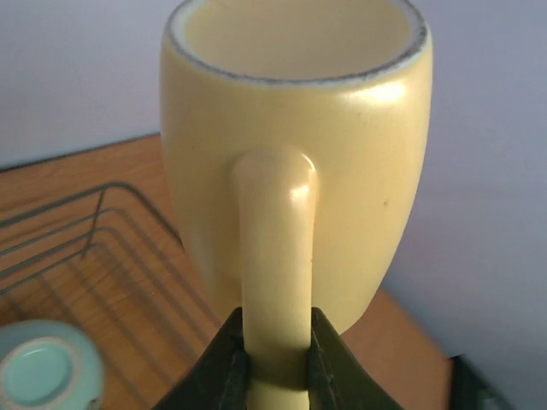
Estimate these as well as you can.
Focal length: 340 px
**Question:** What depth does the camera see the point at 68,155 at? Roughly is fine.
**Answer:** By my estimate, the point at 68,155 is 0.46 m from the camera.

**Question:** From this vantage point, how far off is the point at 285,372? Roughly is fine.
**Answer:** Relative to the camera, the point at 285,372 sits at a depth of 0.07 m.

**Question:** How far does the point at 134,12 lie from the point of view of this shot? Roughly is fine.
**Answer:** The distance between the lens and the point at 134,12 is 0.36 m.

